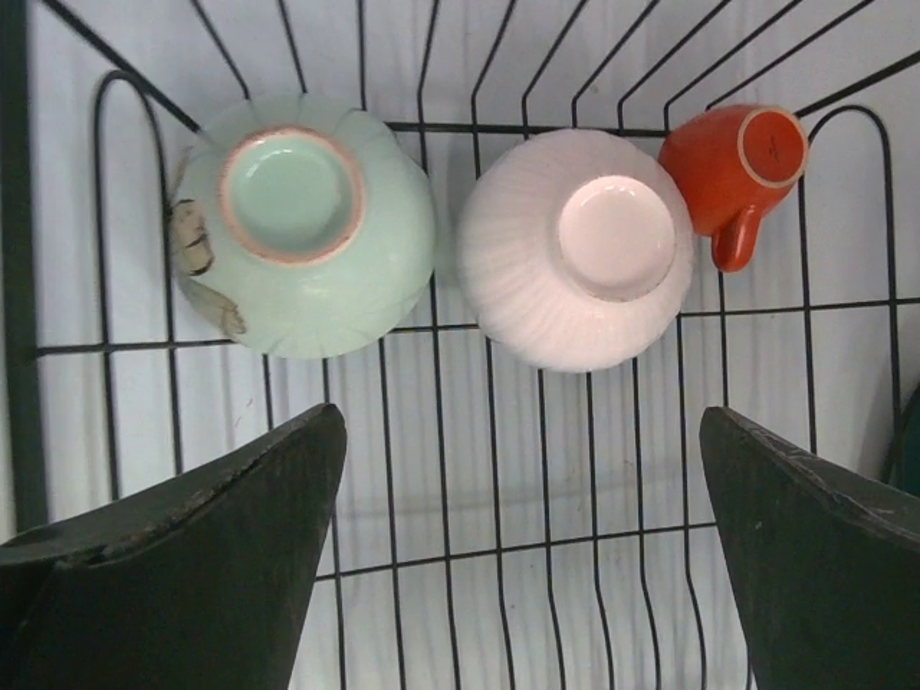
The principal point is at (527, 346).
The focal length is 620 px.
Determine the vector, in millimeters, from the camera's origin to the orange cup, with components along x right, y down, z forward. (93, -86, 279)
